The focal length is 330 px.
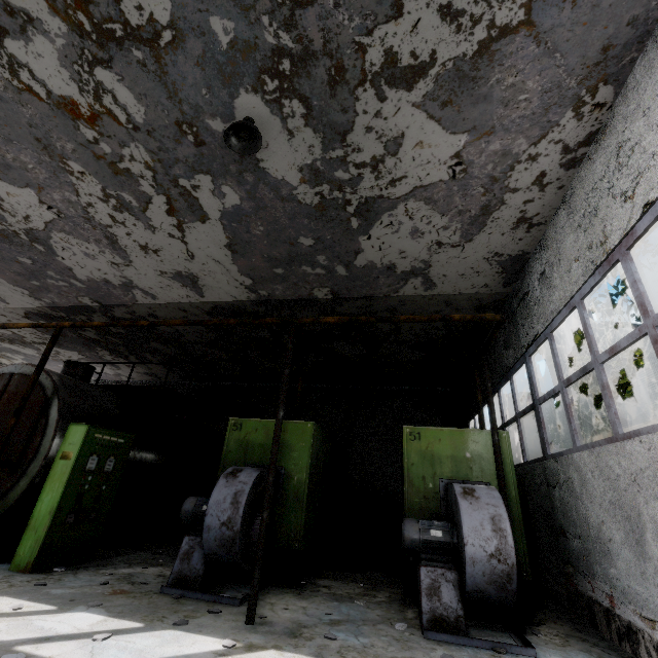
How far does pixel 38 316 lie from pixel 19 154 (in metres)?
9.18

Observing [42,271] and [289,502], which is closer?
[289,502]

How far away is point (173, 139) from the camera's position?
574cm

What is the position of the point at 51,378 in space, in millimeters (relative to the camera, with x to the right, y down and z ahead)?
(-6112, 1100, 7258)

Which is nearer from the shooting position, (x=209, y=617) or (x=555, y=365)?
(x=209, y=617)

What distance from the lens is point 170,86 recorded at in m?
4.97

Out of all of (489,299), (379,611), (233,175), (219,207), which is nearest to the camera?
(379,611)

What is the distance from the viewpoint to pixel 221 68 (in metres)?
4.69

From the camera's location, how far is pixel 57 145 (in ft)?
19.8

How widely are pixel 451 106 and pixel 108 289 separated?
35.6ft

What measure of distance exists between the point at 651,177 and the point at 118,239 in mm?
10206

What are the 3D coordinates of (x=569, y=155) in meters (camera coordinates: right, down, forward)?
(3.96, -2.86, 5.43)

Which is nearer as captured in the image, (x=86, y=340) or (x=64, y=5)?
(x=64, y=5)

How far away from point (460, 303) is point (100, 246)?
10.0 metres

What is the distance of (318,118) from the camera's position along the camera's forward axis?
522 cm

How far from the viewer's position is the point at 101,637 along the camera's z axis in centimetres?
355

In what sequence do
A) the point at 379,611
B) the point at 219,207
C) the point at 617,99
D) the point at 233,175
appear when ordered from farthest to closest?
the point at 219,207 > the point at 233,175 > the point at 379,611 > the point at 617,99

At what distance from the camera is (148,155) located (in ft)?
19.9

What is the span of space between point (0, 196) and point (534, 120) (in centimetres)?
1068

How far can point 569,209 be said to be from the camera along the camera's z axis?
5.94 m

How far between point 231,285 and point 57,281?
5.77m

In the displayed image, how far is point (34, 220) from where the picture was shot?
313 inches

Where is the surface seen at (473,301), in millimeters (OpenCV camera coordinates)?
(4199, -792, 9562)
